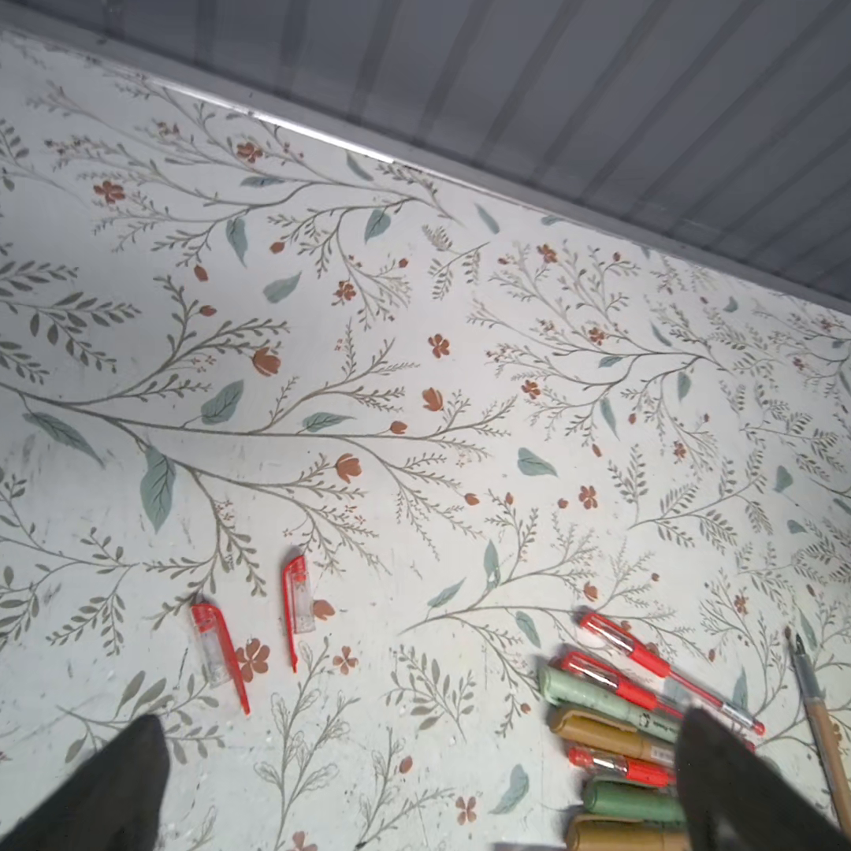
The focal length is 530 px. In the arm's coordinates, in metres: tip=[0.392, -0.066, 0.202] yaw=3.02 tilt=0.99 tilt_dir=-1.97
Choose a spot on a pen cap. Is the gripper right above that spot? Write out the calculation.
Pen cap: at (615, 800)
Spot straight below the gripper: (269, 728)
Error right in the picture: about 0.187 m
Error up in the picture: about -0.035 m
Picture right, in the arm's axes = (cos(yaw), sin(yaw)) = (cos(3.02), sin(3.02)) = (-0.993, 0.121)
Picture up, in the arm's axes = (-sin(yaw), cos(yaw)) = (-0.121, -0.993)
Move = error right * picture right + error up * picture up = 0.187 * (-0.993, 0.121) + (-0.035) * (-0.121, -0.993) = (-0.181, 0.057) m
Goal = tip + move = (0.392, -0.066) + (-0.181, 0.057) = (0.211, -0.009) m
Distance to move = sqrt((-0.181)^2 + 0.057^2) = 0.190 m
Lined up (within 0.02 m)? 0.190 >= 0.02, so no
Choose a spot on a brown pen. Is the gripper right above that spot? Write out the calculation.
Brown pen: at (824, 734)
Spot straight below the gripper: (269, 728)
Error right in the picture: about 0.378 m
Error up in the picture: about -0.007 m
Picture right, in the arm's axes = (cos(yaw), sin(yaw)) = (cos(3.02), sin(3.02)) = (-0.993, 0.121)
Picture up, in the arm's axes = (-sin(yaw), cos(yaw)) = (-0.121, -0.993)
Move = error right * picture right + error up * picture up = 0.378 * (-0.993, 0.121) + (-0.007) * (-0.121, -0.993) = (-0.375, 0.053) m
Goal = tip + move = (0.392, -0.066) + (-0.375, 0.053) = (0.017, -0.013) m
Distance to move = sqrt((-0.375)^2 + 0.053^2) = 0.379 m
Lined up (within 0.02 m)? 0.379 >= 0.02, so no
